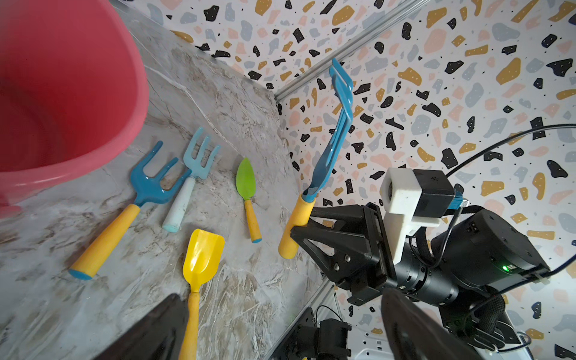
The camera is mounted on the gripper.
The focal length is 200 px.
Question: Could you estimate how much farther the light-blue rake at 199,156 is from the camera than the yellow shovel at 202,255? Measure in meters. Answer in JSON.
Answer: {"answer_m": 0.059}

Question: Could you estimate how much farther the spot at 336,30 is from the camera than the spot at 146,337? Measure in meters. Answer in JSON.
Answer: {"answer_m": 0.563}

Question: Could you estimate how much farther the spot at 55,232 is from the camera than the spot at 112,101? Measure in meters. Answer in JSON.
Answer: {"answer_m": 0.035}

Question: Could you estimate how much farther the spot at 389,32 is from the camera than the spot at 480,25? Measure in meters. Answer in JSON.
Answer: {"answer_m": 0.104}

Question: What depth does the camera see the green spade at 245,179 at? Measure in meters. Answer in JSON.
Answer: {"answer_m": 0.527}

